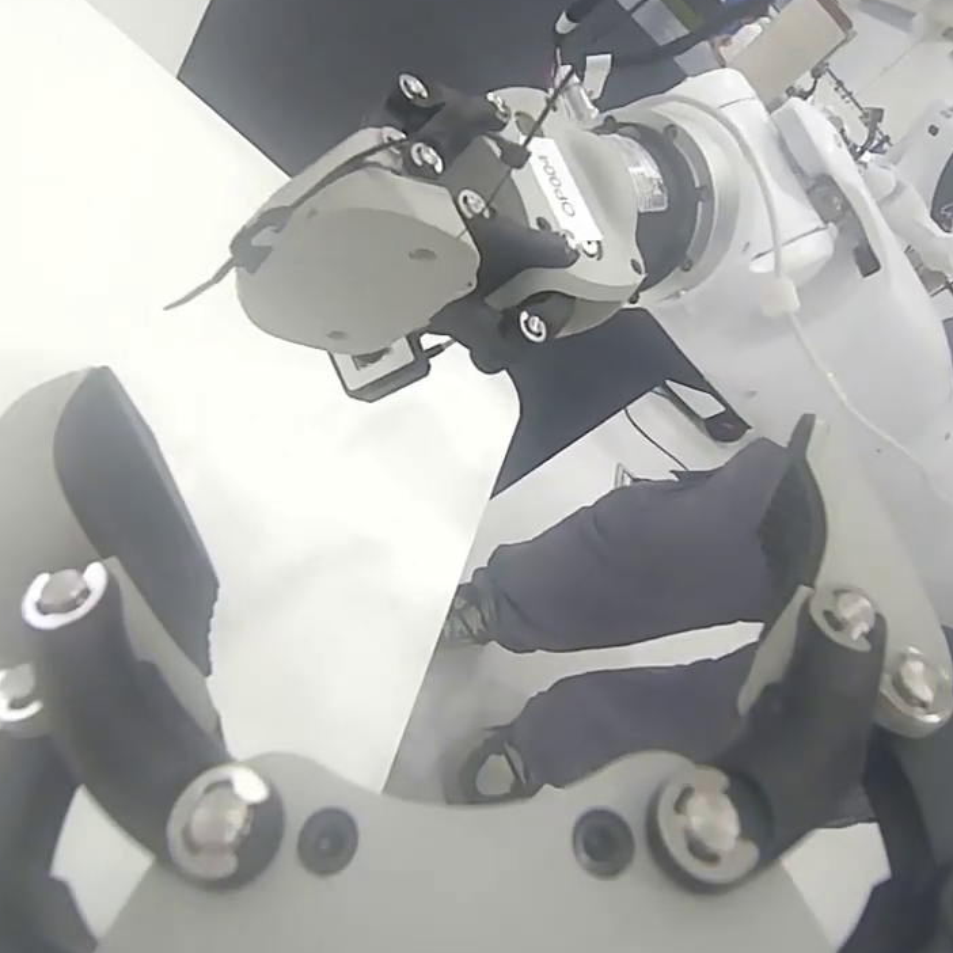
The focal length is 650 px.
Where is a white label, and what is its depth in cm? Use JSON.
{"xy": [550, 166], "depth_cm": 19.3}
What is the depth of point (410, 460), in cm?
46.9
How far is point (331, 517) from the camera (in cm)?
39.9
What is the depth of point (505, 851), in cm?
6.0
